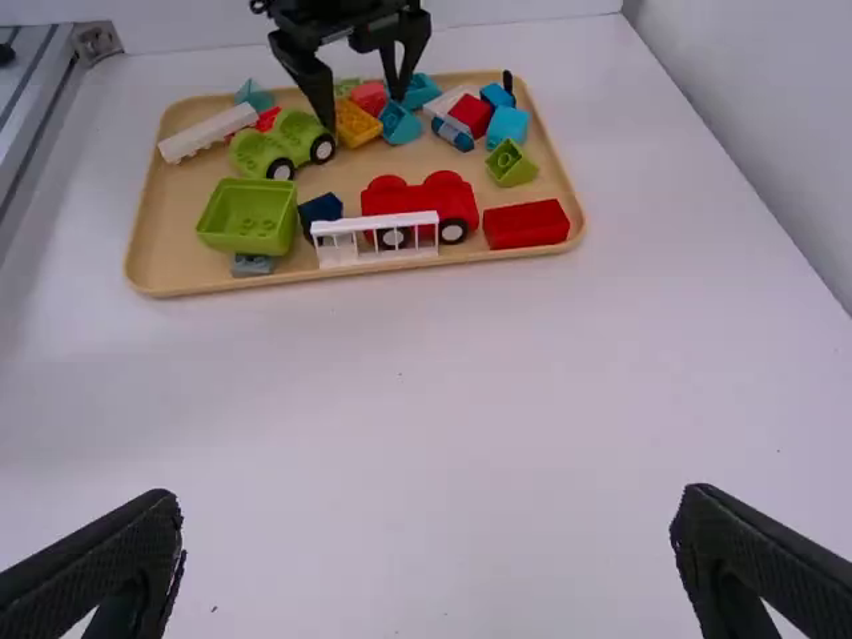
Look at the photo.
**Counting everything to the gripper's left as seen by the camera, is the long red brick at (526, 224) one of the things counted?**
No.

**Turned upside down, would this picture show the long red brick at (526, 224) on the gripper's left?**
Yes.

